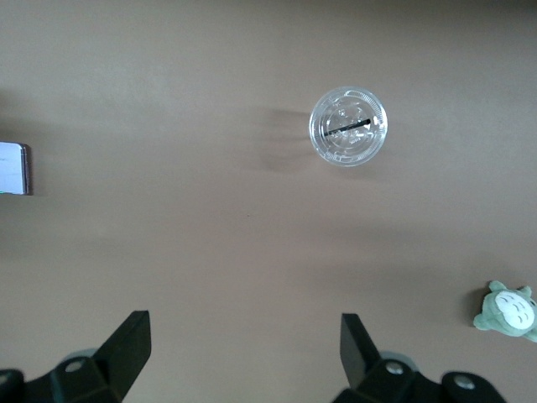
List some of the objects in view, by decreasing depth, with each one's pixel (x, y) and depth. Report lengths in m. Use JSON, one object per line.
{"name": "green plush toy", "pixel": [510, 312], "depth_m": 0.537}
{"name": "smartphone", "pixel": [14, 176], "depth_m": 0.533}
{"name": "clear plastic cup", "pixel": [348, 127], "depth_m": 0.408}

